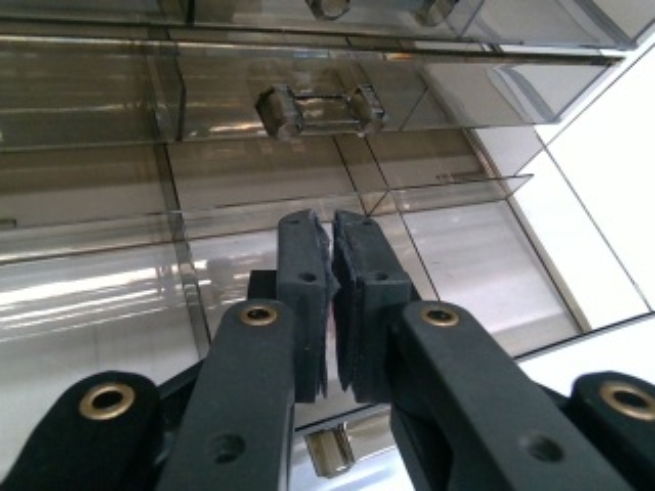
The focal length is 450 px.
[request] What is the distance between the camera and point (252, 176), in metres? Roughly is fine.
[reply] approximately 0.16 m
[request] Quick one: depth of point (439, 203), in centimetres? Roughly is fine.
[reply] approximately 19 cm
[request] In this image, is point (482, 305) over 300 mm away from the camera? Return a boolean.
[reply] false
